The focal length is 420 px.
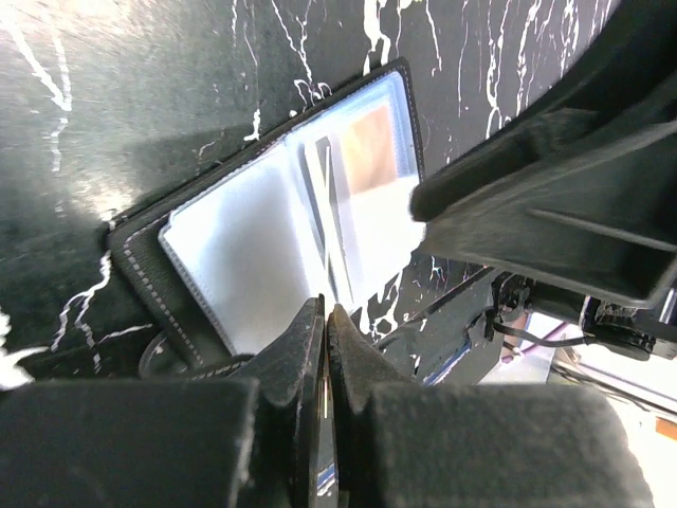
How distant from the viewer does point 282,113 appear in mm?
161

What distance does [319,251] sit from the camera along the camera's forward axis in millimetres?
185

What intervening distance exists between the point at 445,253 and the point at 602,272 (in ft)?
0.19

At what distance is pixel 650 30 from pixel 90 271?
7.95 inches

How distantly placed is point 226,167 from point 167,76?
3.4cm

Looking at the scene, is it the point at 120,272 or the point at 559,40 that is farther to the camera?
the point at 559,40

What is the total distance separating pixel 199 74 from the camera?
0.13 metres

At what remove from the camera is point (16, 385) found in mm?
116

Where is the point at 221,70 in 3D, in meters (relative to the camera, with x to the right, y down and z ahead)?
(-0.036, -0.062, 0.138)

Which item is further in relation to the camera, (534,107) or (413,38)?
(413,38)

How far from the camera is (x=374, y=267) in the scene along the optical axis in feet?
0.71

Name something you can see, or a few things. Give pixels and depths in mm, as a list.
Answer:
- holder (238, 249): 154 mm

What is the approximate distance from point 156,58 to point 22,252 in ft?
0.22

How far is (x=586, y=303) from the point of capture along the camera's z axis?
40.4cm

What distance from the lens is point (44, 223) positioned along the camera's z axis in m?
0.11

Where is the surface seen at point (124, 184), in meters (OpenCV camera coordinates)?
(-0.062, -0.022, 0.124)

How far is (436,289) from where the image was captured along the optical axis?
11.86 inches

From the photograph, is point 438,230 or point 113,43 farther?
point 438,230
